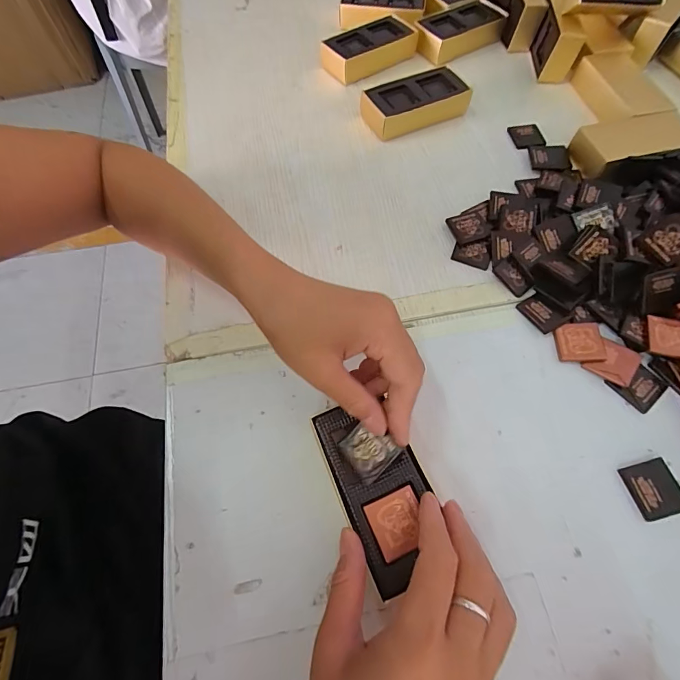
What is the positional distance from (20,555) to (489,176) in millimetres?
488

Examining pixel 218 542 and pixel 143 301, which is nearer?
pixel 218 542

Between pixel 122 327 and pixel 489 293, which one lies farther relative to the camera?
pixel 122 327

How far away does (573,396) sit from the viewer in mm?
311

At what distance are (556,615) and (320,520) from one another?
15.5cm

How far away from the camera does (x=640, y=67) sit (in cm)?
48.0

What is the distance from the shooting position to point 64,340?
1.160 meters

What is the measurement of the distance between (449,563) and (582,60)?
1.867 feet

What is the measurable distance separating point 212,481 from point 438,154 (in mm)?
389

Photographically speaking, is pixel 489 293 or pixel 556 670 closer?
pixel 556 670

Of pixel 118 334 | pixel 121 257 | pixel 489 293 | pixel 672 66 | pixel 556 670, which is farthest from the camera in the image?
pixel 121 257

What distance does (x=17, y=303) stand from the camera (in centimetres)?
118.9

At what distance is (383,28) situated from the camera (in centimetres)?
48.9

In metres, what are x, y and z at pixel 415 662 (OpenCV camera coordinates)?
(0.031, 0.134, 0.175)

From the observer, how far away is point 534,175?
1.330ft

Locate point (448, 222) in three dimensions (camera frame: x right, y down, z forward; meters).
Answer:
(0.104, -0.114, 0.376)

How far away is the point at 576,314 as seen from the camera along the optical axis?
33.6 centimetres

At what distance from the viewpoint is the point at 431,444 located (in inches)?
11.49

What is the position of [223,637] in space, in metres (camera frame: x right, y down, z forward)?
(-0.070, 0.178, 0.250)

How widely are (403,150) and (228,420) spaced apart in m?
0.339

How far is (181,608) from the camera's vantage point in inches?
10.05

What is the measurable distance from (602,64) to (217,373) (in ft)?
1.898

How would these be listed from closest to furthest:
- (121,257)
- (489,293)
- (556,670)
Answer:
(556,670) → (489,293) → (121,257)
